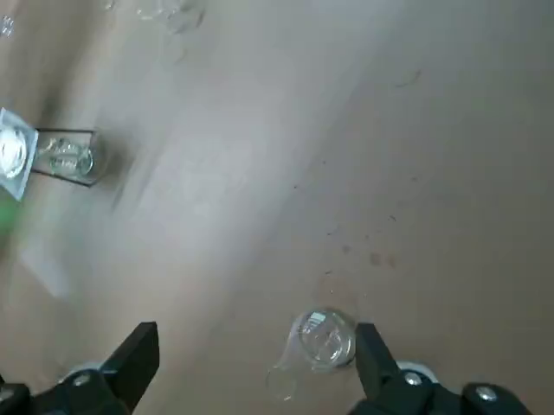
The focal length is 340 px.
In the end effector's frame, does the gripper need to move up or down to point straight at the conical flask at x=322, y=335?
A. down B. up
A
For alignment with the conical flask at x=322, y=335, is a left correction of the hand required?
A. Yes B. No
B
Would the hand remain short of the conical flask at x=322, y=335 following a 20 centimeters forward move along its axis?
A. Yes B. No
A
